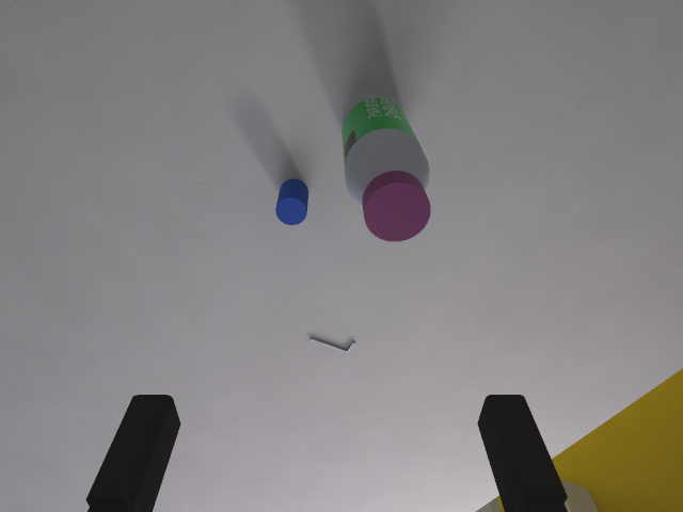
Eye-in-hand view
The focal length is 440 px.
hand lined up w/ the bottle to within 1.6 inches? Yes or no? yes
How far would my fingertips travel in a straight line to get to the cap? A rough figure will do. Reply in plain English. The cap is 8 inches away.
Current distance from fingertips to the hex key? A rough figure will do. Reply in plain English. My estimate: 12 inches.
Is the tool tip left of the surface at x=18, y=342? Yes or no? no
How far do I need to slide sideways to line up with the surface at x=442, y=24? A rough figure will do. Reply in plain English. Roughly 3 inches right.
